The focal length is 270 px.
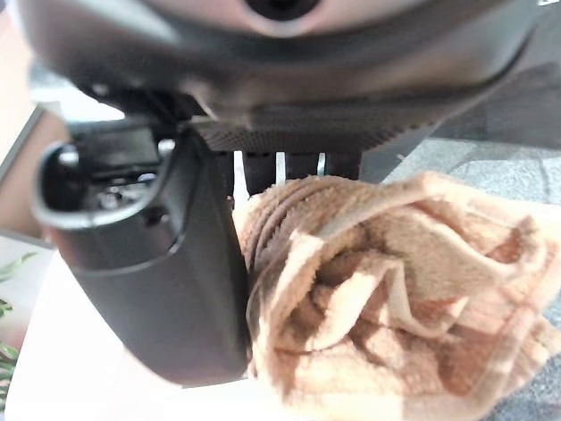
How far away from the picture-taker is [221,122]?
0.06 metres

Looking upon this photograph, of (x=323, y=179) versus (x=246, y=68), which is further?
(x=323, y=179)

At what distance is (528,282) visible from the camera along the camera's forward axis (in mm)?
78

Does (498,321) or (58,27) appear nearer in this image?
(58,27)

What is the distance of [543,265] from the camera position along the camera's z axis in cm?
7.8

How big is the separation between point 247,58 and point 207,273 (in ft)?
0.15

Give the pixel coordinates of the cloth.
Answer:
(386,325)

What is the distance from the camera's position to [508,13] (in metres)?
0.04

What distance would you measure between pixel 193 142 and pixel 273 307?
4.5 centimetres

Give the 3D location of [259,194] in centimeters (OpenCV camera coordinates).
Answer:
(-0.9, -0.6, 10.7)

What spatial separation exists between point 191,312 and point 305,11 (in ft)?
0.21

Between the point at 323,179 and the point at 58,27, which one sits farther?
the point at 323,179

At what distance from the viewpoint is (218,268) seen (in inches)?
2.58

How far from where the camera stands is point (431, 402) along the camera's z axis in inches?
2.93

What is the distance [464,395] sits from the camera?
76 millimetres

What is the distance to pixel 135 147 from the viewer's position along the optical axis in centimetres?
5.4

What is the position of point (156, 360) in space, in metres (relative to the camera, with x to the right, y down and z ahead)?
(-0.036, 0.043, 0.076)

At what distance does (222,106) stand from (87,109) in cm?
2.6
